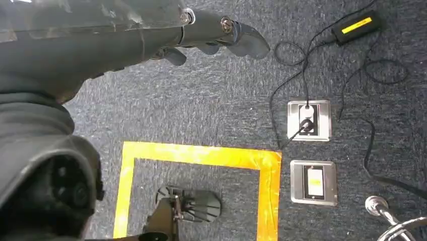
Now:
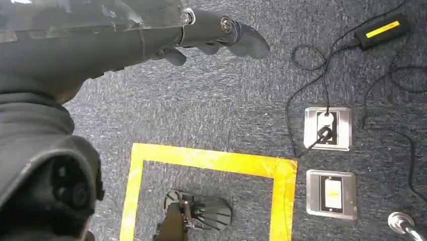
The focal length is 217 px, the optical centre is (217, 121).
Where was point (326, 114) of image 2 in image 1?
[306, 107]
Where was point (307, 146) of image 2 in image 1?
[289, 138]
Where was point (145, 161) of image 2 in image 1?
[136, 159]
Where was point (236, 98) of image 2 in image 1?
[222, 94]
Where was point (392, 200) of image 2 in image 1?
[368, 185]
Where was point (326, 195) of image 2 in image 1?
[309, 183]
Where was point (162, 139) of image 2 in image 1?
[152, 137]
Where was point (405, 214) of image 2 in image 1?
[380, 197]
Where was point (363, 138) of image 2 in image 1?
[342, 128]
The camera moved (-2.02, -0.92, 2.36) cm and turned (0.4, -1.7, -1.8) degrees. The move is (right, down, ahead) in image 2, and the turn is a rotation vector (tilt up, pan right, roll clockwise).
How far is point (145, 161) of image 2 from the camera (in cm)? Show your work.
Same point in image 1: (136, 159)
Lens distortion: small
Corrected for the turn = (136, 159) rotated by (-0.4, 1.7, 1.8) degrees = (142, 158)
Disparity in x = 142 − 145 = -3 px, too small to triangulate
Depth ≈ 78.5 cm
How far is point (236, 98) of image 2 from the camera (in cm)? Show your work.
Same point in image 1: (222, 94)
Lens distortion: small
Corrected for the turn = (222, 94) rotated by (-0.4, 1.7, 1.8) degrees = (229, 96)
Disparity in x = 229 − 236 = -7 px, too small to triangulate
Depth ≈ 69.2 cm
